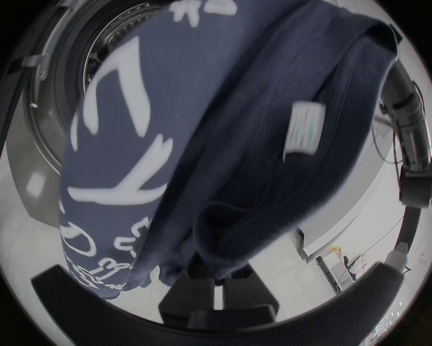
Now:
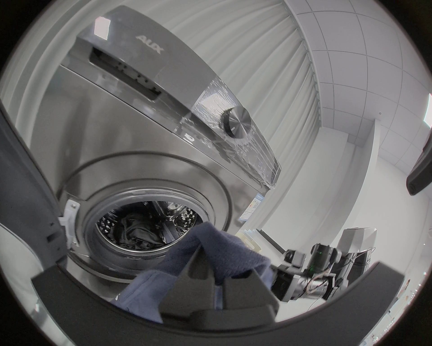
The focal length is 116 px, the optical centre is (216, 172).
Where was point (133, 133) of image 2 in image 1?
out of view
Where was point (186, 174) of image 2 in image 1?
out of view
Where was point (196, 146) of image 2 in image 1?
out of view
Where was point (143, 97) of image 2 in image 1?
out of view
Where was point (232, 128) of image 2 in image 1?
out of view
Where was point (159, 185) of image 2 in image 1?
out of view
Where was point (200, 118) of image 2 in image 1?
out of view
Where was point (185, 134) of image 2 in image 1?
out of view
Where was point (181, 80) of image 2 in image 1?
out of view
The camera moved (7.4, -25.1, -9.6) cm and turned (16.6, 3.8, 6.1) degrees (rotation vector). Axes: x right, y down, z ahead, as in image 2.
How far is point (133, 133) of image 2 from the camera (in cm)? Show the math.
Same point in image 1: out of view, so can't triangulate
Depth by eye ≈ 13.1 cm
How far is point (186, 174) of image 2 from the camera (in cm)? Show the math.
Same point in image 1: out of view, so can't triangulate
Depth by eye ≈ 20.9 cm
